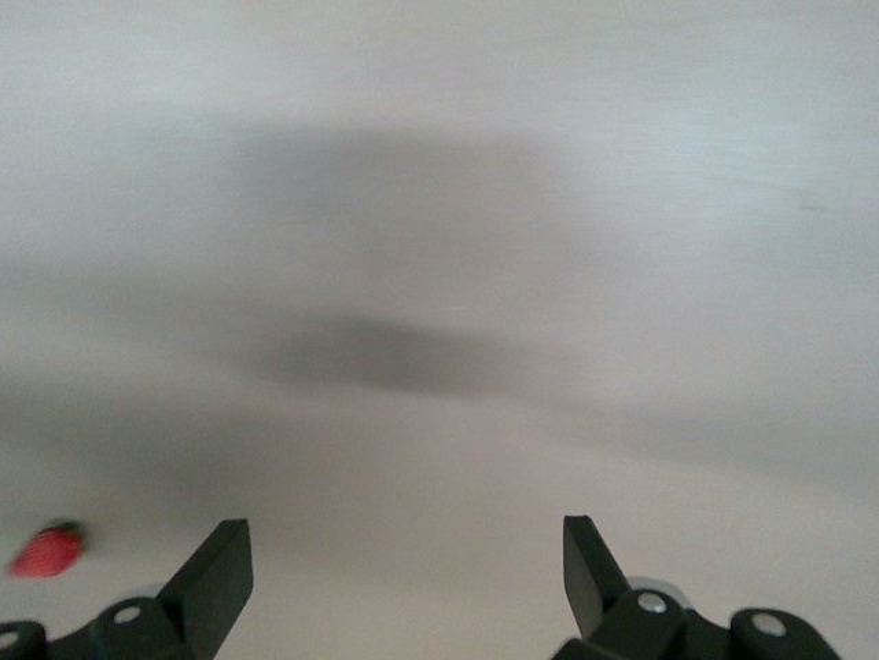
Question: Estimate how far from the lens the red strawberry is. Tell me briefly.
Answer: About 0.336 m.

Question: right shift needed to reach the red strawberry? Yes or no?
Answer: no

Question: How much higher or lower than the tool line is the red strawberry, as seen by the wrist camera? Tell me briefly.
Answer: Moving 0.098 m down aligns it.

